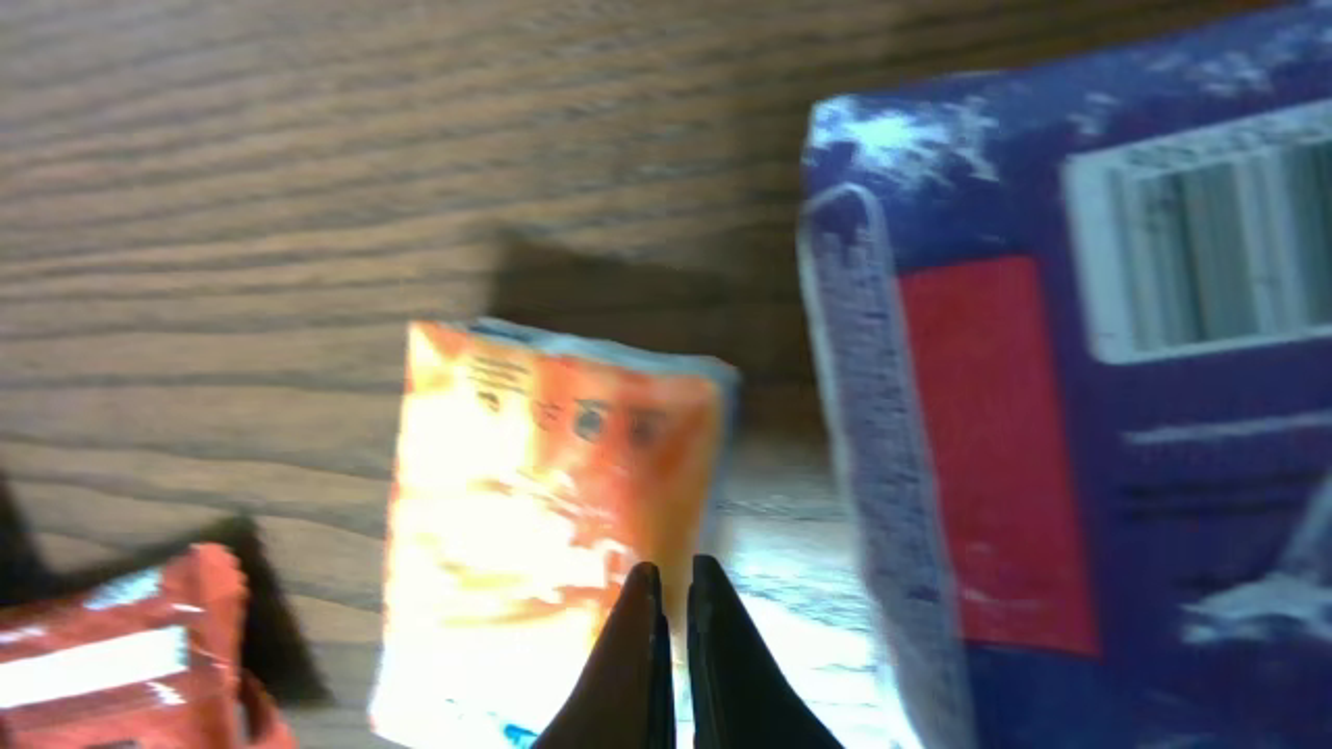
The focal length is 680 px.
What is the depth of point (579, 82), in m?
0.125
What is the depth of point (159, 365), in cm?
15.5
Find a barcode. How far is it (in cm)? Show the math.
Position in the image: (1199, 204)
Opposite edges: (1194, 131), (1230, 349)
Size in the image = sqrt((1230 - 1194)**2 + (349 - 131)**2) = 221 px
Actual size ~ 1.9 cm
Distance = focal length * actual size / size in the image = 680 * 1.9 / 221 = 5.8 cm
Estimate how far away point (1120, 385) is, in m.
0.060
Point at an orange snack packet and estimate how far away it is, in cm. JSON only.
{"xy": [562, 437], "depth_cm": 10.1}
